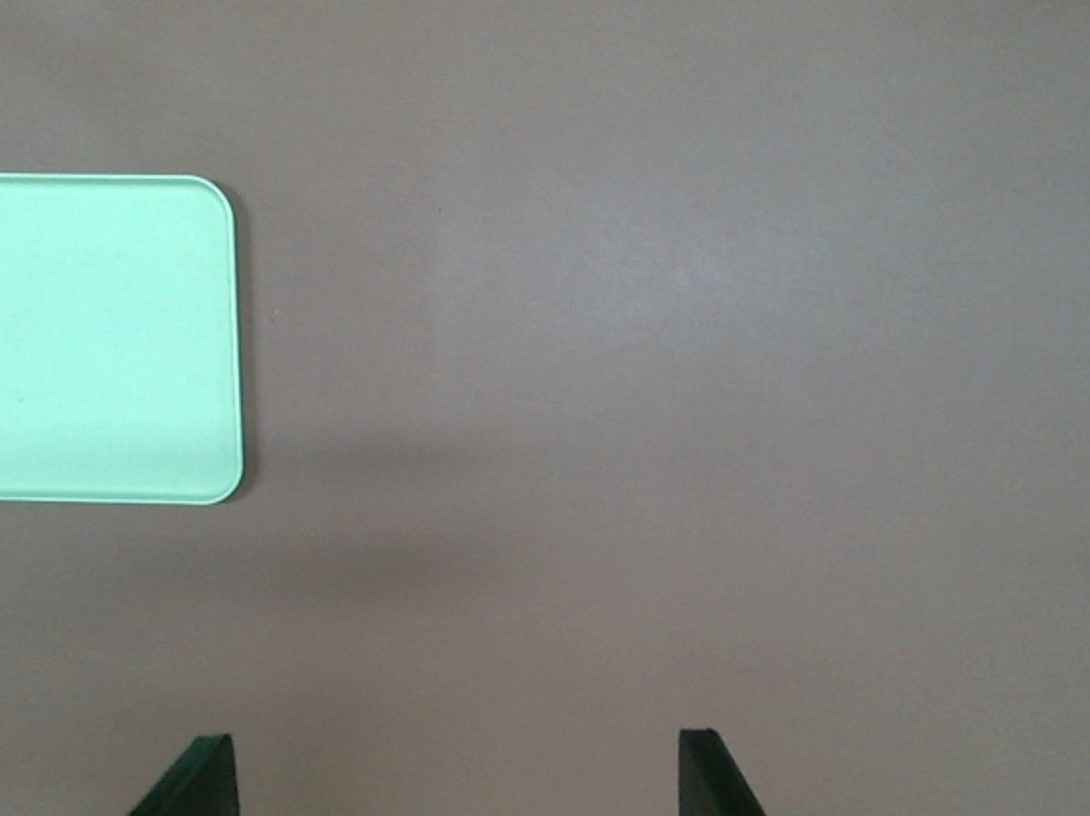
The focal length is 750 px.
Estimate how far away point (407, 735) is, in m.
0.671
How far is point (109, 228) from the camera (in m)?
0.604
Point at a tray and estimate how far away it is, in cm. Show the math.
Pixel: (61, 331)
Opposite edges: (62, 175), (62, 500)
Size in the image = 500 - 175 = 325 px
Real size ≈ 26.7 cm
Distance = focal length * real size / size in the image = 750 * 26.7 / 325 = 61.6 cm
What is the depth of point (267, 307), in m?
0.614
